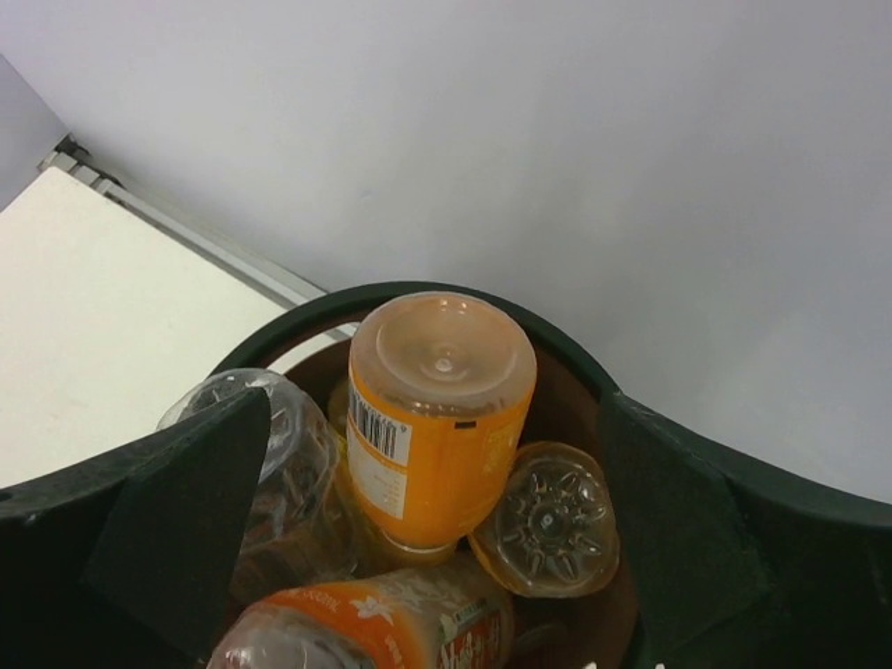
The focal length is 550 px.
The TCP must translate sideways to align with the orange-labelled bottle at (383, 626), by 1.5 centimeters left.
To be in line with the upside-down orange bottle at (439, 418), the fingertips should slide 0.2 centimeters right.
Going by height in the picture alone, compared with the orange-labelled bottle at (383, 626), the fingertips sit higher.
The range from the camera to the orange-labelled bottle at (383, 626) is 16.9 centimeters.
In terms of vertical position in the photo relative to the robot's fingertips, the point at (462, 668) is further down.
